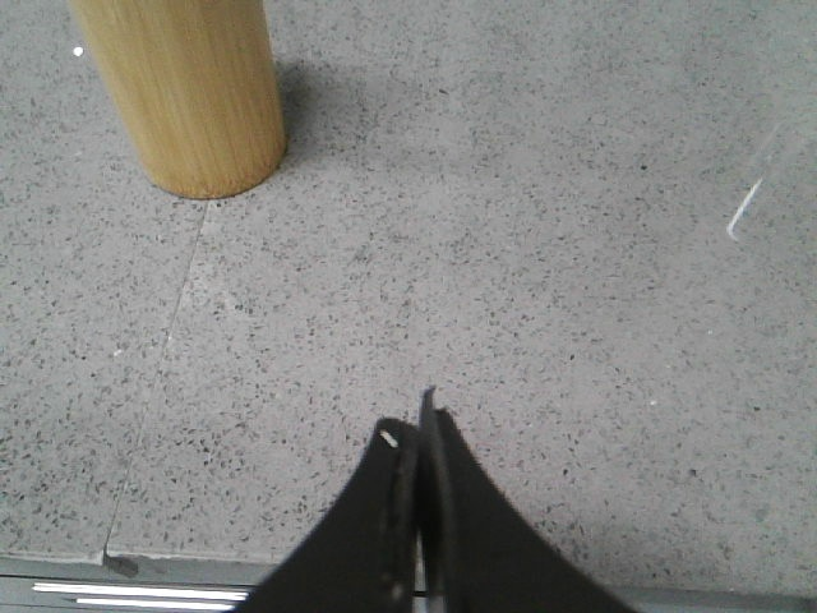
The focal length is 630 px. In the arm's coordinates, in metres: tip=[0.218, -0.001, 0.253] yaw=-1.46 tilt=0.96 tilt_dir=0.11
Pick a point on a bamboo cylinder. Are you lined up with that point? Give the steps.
Bamboo cylinder: pixel (185, 64)
Going straight down, the gripper lands at: (423, 598)
Error right in the image ~ -0.095 m
Error up in the image ~ 0.191 m
Image right, in the arm's axes = (cos(yaw), sin(yaw)) = (cos(-1.46), sin(-1.46)) = (0.111, -0.994)
Image up, in the arm's axes = (-sin(yaw), cos(yaw)) = (0.994, 0.111)
Move = error right * image right + error up * image up = -0.095 * (0.111, -0.994) + 0.191 * (0.994, 0.111) = (0.179, 0.116) m
Goal = tip + move = (0.218, -0.001) + (0.179, 0.116) = (0.397, 0.115) m
Length of the move = sqrt(0.179**2 + 0.116**2) = 0.213 m
Lined up (within 0.02 m)? 0.213 >= 0.02, so no
